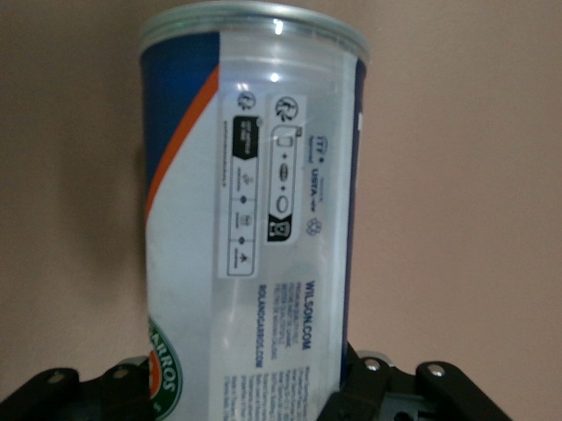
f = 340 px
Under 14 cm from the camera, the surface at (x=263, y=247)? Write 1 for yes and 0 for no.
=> 1
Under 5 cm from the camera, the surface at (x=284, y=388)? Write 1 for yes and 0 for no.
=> 0
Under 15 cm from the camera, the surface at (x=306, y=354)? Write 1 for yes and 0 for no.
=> 1
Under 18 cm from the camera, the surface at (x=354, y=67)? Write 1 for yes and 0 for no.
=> 1
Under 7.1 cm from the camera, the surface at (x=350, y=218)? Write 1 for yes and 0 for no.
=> 0
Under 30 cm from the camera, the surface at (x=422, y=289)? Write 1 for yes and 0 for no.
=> 1
